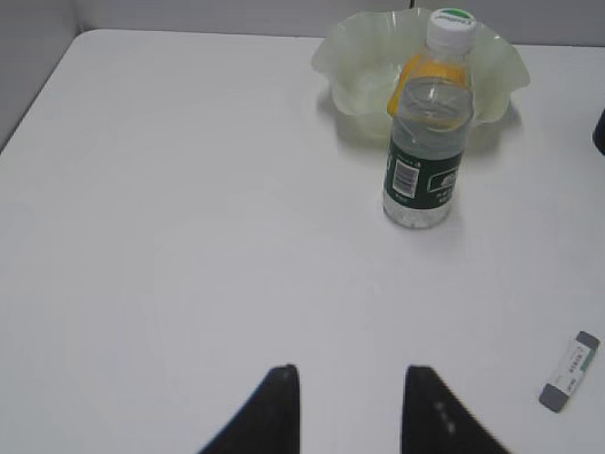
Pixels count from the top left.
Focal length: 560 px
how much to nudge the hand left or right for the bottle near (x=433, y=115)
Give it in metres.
Relative to the jaws, the side-to-side position of the bottle near (x=433, y=115) is 0.063 m to the right.
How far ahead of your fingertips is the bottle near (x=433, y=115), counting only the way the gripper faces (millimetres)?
Depth-wise, along the approach, the bottle near (x=433, y=115) lies in front of the fingers by 309 mm.
